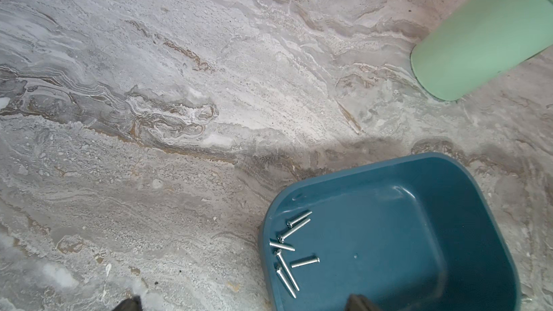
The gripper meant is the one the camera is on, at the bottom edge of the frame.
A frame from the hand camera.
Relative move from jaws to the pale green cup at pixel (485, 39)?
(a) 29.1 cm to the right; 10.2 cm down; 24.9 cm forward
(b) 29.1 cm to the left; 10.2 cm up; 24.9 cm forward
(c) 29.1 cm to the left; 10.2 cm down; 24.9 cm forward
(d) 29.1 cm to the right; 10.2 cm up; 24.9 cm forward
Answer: (d) 29.1 cm to the right; 10.2 cm up; 24.9 cm forward
